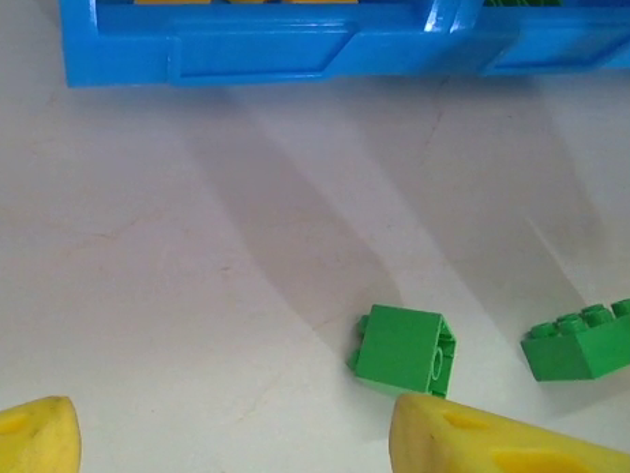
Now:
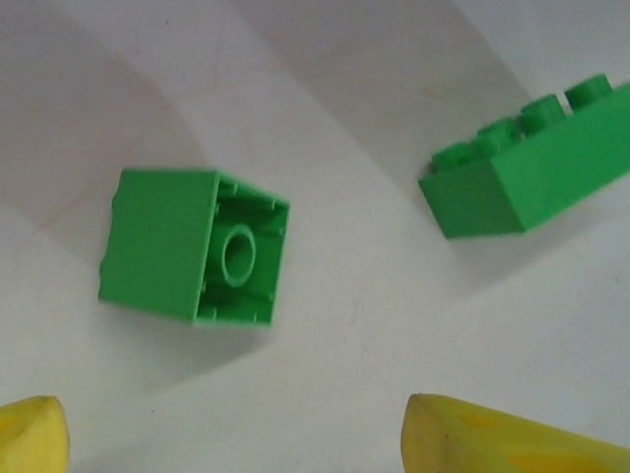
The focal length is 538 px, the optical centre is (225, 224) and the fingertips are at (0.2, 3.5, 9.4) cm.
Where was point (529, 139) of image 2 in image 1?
[594, 328]
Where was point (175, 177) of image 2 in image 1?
[412, 314]
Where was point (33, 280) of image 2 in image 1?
[307, 359]
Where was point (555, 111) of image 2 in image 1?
[607, 315]
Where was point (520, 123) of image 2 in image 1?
[585, 318]
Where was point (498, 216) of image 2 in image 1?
[577, 368]
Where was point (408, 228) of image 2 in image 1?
[515, 369]
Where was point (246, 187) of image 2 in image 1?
[446, 326]
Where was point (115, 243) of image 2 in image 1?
[368, 344]
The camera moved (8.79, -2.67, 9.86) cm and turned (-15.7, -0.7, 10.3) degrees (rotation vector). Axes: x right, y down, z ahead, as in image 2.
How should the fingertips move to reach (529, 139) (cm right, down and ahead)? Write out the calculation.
Match in image 1: (594, 328)
Lens distortion: small
Without the rotation = (594, 328) rotated by (15.7, 0.7, -10.3) degrees = (604, 111)
Parallax in x = 604 - 529 = 75 px
Pixels from centre = 604 - 225 = 379 px
Depth = (focal length × move right - pixels from centre × move ahead) / parallax = (538 × 8.79 - 379 × 9.86) / 75 = (4729.02 - 3736.94) / 75 = 992.08 / 75 = 13.2 cm
Right of the camera = (x - centre x) × depth / focal length = (529 - 225) × 13.2 / 538 = 7.5 cm
Down from the camera = (y - centre y) × depth / focal length = (139 - 224) × 13.2 / 538 = -2.1 cm
Offset = (right, down, depth) - fingertips = (7.5, -2.1, 13.2) - (0.2, 3.5, 9.4) = (7.3, -5.6, 3.8) cm
Between the fingers? no
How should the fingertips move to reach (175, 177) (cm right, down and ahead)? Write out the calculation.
Match in image 1: (412, 314)
Lens distortion: small
Without the rotation = (412, 314) rotated by (15.7, 0.7, -10.3) degrees = (419, 131)
Parallax in x = 419 - 175 = 244 px
Pixels from centre = 419 - 225 = 194 px
Depth = (focal length × move right - pixels from centre × move ahead) / parallax = (538 × 8.79 - 194 × 9.86) / 244 = (4729.02 - 1912.84) / 244 = 2816.18 / 244 = 11.5 cm
Right of the camera = (x - centre x) × depth / focal length = (175 - 225) × 11.5 / 538 = -1.1 cm
Down from the camera = (y - centre y) × depth / focal length = (177 - 224) × 11.5 / 538 = -1.0 cm
Offset = (right, down, depth) - fingertips = (-1.1, -1.0, 11.5) - (0.2, 3.5, 9.4) = (-1.3, -4.5, 2.1) cm
Between the fingers? no
